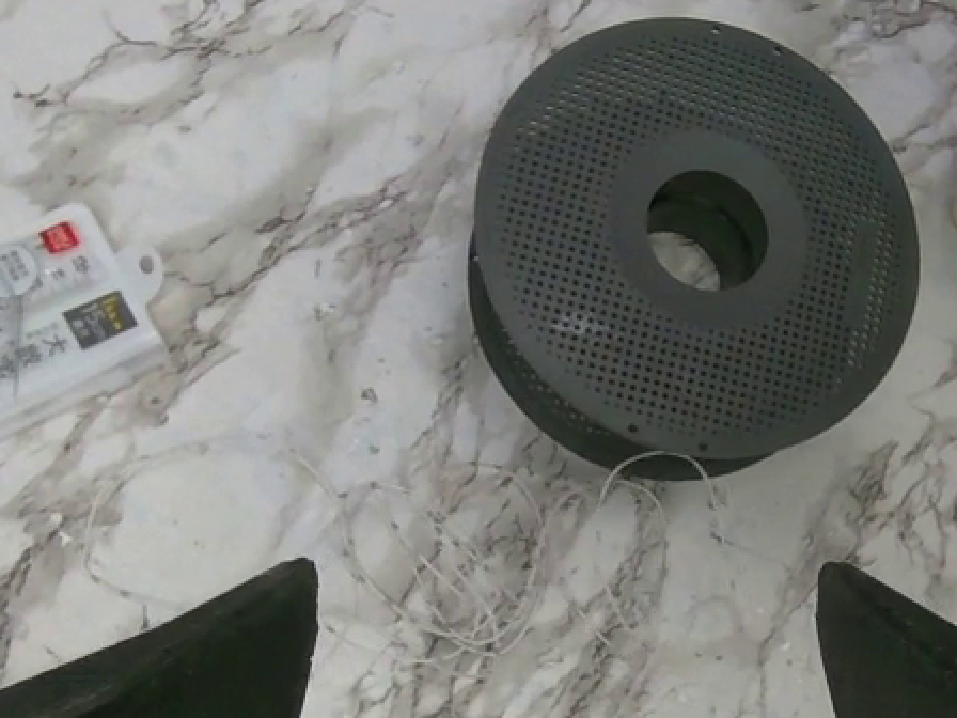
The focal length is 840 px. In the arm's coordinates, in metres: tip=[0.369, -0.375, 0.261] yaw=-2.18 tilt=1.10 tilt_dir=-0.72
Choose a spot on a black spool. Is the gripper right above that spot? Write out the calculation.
Black spool: pixel (688, 129)
Going straight down, the gripper lands at: (482, 627)
Gap right in the picture ≈ 0.079 m
Gap up in the picture ≈ 0.212 m
Picture right, in the arm's axes = (cos(yaw), sin(yaw)) = (cos(-2.18), sin(-2.18)) = (-0.572, -0.820)
Picture up, in the arm's axes = (-sin(yaw), cos(yaw)) = (0.820, -0.572)
Move = gap right × picture right + gap up × picture up = 0.079 × (-0.572, -0.820) + 0.212 × (0.820, -0.572) = (0.129, -0.186) m
Target = tip + move = (0.369, -0.375) + (0.129, -0.186) = (0.498, -0.561) m
Distance to move = √(0.129² + (-0.186)²) = 0.226 m
Lined up (within 0.02 m)? 0.226 ≥ 0.02, so no
